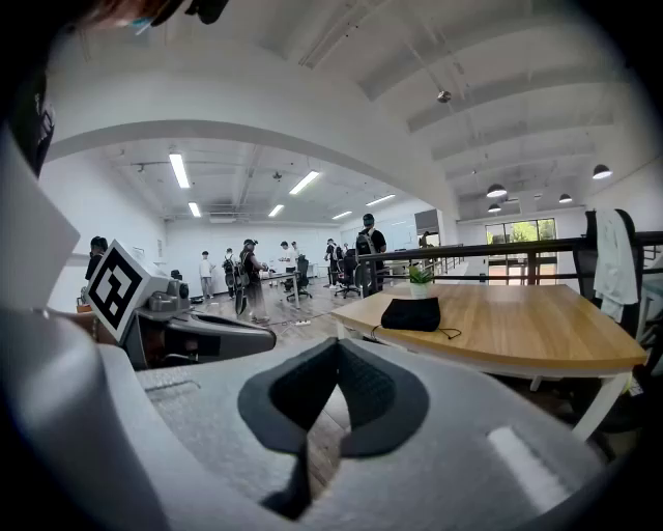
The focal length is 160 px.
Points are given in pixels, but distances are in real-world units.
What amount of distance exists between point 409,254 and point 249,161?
12.754ft

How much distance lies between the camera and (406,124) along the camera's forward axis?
2.680m

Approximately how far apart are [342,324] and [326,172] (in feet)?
14.341

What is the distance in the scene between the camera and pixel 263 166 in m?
3.304

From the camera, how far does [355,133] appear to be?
1707 millimetres

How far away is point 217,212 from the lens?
15.383 feet

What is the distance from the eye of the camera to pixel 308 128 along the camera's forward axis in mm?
1309

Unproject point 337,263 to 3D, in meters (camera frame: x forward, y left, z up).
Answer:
(4.333, -0.082, -0.111)

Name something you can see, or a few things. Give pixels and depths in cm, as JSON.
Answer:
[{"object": "small dark bag", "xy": [411, 313], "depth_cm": 61.1}]

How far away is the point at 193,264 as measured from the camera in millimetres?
4228

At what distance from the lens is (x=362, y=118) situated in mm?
1791

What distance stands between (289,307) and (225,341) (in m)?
3.568

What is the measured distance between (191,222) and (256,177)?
303.4cm

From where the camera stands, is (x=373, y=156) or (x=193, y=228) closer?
(x=373, y=156)

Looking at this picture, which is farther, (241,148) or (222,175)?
(222,175)

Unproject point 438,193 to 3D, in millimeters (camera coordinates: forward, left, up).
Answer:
(3645, -2863, 1823)

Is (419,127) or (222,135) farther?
(419,127)

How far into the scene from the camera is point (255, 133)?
1.078 metres
